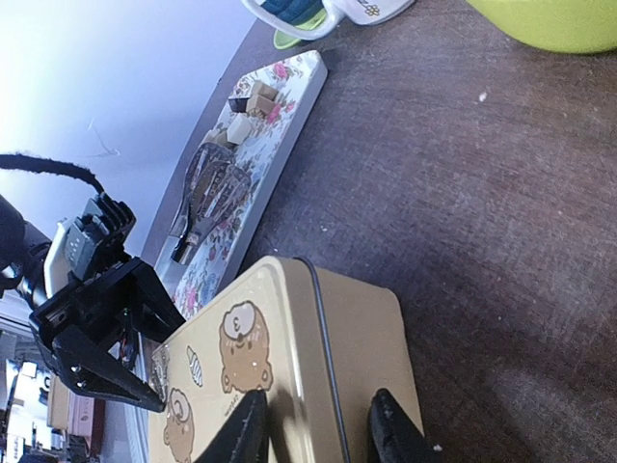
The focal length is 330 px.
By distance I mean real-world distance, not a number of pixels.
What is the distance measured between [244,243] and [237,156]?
4.90 inches

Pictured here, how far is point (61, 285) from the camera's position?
0.177 meters

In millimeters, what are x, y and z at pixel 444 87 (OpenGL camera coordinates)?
(69, 74, -151)

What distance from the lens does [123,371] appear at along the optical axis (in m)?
0.166

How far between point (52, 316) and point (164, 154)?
549 millimetres

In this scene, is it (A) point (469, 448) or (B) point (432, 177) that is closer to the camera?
(A) point (469, 448)

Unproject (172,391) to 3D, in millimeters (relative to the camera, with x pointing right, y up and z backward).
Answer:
(-83, -96, -165)

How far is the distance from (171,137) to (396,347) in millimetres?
662

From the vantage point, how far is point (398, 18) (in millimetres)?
201

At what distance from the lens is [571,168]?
9.2 cm

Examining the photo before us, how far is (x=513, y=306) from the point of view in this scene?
97 mm

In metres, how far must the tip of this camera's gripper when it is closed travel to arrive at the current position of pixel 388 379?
0.027

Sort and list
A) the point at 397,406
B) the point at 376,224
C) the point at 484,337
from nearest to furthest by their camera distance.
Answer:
the point at 397,406 → the point at 484,337 → the point at 376,224

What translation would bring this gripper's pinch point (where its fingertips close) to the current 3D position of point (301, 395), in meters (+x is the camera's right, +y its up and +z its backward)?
(-0.005, 0.010, 0.012)

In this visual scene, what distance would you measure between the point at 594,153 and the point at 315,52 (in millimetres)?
222

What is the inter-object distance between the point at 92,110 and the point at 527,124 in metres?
0.713

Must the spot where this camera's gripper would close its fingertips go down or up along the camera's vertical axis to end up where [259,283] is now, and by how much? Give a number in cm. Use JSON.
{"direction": "up", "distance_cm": 3.6}

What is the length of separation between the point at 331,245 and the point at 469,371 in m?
0.103

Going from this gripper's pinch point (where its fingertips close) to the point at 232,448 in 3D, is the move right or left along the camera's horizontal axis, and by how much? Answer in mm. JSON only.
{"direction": "left", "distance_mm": 20}

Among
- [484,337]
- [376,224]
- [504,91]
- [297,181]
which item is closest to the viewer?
[484,337]

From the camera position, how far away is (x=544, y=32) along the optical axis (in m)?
0.081

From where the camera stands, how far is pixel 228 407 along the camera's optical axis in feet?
0.366

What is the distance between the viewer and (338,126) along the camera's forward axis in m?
0.214

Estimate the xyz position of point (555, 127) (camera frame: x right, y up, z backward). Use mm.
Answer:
(95, 40, -100)

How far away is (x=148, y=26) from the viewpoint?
52.6 centimetres

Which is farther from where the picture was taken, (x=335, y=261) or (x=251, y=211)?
(x=251, y=211)

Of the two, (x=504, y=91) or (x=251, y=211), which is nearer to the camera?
(x=504, y=91)
